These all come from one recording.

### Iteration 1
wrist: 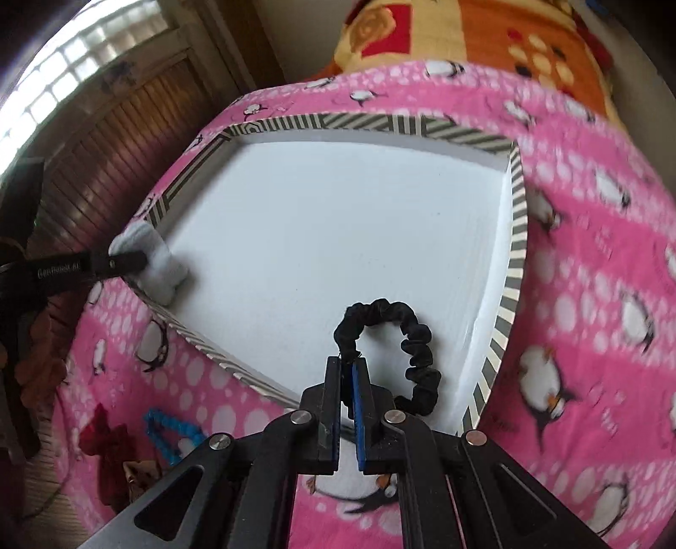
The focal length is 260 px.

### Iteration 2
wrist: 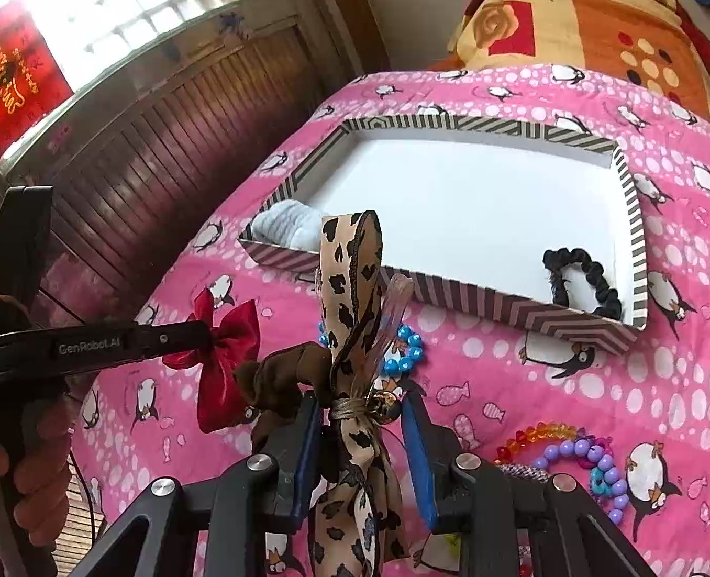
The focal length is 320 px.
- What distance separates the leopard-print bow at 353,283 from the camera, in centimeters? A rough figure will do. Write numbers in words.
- Eleven centimetres
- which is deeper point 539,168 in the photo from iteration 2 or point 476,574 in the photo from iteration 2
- Point 539,168 in the photo from iteration 2
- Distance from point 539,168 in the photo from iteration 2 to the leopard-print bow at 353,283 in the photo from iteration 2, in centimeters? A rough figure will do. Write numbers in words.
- Twenty-eight centimetres
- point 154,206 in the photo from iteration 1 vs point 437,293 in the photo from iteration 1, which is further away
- Point 154,206 in the photo from iteration 1
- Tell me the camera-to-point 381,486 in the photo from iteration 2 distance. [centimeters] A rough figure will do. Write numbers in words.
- Nine centimetres
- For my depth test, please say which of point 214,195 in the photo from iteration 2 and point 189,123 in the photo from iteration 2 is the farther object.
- Point 214,195 in the photo from iteration 2
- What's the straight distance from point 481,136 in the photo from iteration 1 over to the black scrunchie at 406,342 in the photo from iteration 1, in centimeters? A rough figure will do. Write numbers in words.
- Eighteen centimetres
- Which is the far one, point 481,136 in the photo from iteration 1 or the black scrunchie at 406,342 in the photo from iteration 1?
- Point 481,136 in the photo from iteration 1
